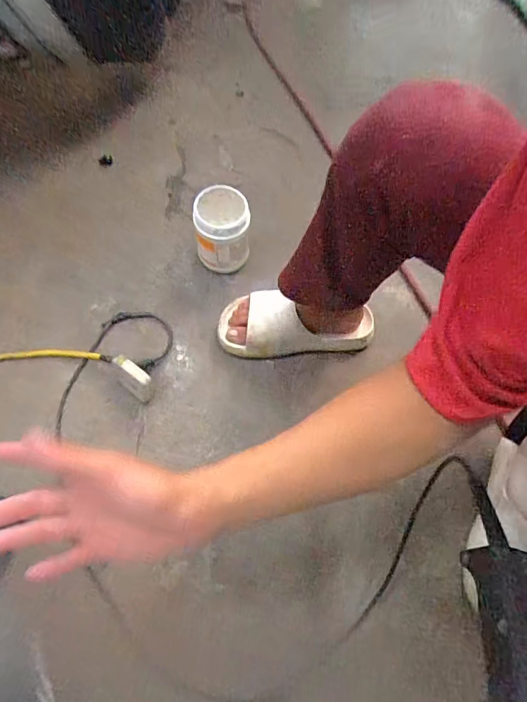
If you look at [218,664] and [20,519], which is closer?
[20,519]

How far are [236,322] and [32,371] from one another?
36.0cm

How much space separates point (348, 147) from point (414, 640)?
0.616 meters

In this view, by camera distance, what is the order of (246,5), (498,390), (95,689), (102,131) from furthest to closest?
(246,5) > (102,131) > (95,689) > (498,390)

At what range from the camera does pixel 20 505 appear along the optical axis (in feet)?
1.086

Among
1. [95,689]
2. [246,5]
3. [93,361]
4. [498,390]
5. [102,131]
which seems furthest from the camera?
[246,5]

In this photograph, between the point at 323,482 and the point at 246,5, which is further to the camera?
the point at 246,5

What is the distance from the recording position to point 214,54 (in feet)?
3.517

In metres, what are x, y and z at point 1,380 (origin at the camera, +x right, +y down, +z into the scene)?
(-0.446, 0.050, 0.745)

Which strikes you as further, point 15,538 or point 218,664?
point 218,664

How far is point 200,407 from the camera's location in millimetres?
724

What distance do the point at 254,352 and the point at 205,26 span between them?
2.588 feet

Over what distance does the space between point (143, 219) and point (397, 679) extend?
2.860 feet

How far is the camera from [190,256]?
32.75 inches

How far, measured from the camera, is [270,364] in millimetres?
756

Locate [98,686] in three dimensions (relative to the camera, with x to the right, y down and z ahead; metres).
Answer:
(-0.212, 0.431, 0.564)

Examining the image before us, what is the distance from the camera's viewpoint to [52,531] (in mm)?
329

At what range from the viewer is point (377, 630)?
60.2 centimetres

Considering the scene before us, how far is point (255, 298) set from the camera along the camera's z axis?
736 millimetres

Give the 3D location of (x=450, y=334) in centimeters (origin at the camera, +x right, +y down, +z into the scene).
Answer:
(13.1, -1.2, 30.7)

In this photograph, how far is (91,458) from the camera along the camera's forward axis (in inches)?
11.51

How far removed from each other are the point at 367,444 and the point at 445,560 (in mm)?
408

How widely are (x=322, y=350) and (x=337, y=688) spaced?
478 mm
